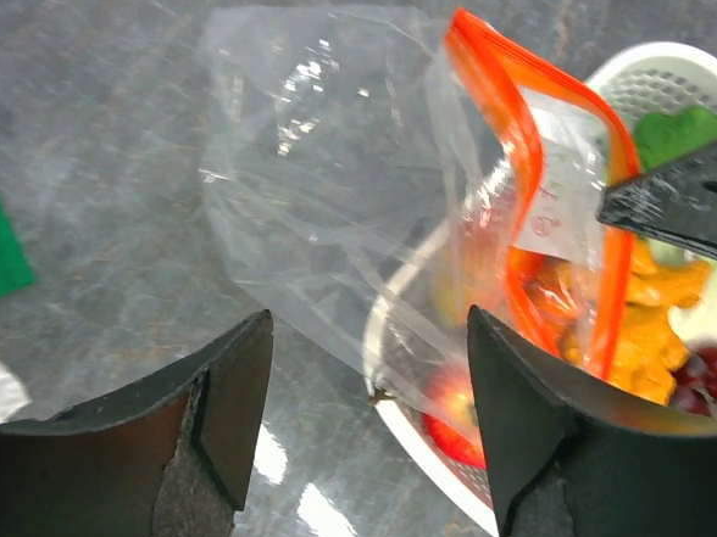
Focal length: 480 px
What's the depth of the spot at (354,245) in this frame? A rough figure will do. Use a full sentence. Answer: In this image, the depth of the spot at (354,245) is roughly 39 cm.
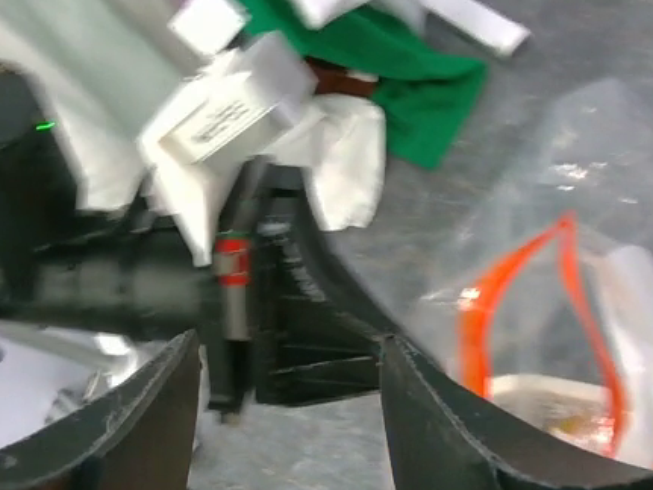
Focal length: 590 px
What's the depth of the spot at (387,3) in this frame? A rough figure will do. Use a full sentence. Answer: In this image, the depth of the spot at (387,3) is roughly 58 cm.
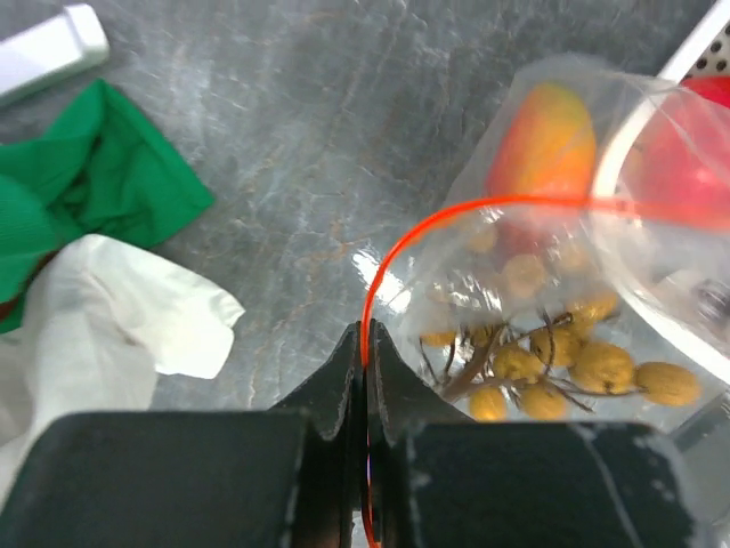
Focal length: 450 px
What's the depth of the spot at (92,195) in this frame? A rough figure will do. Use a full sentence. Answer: In this image, the depth of the spot at (92,195) is roughly 33 cm.
